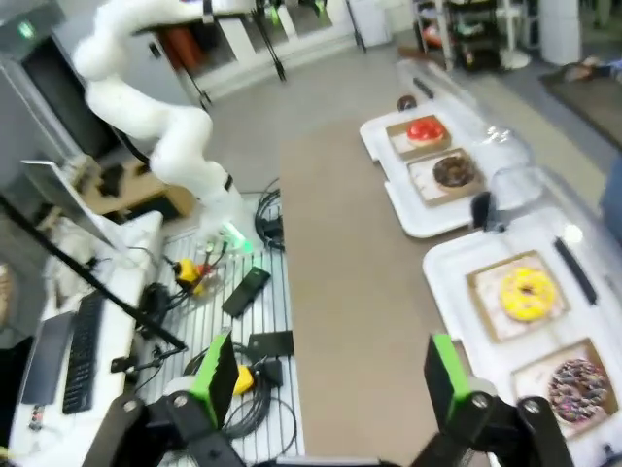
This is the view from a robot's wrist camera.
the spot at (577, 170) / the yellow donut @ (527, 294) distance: 174.4 centimeters.
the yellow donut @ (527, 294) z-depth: 47.5 centimeters.
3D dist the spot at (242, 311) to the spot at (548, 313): 69.6 centimeters.
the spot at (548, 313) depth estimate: 45.1 centimeters.
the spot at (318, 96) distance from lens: 315.2 centimeters.
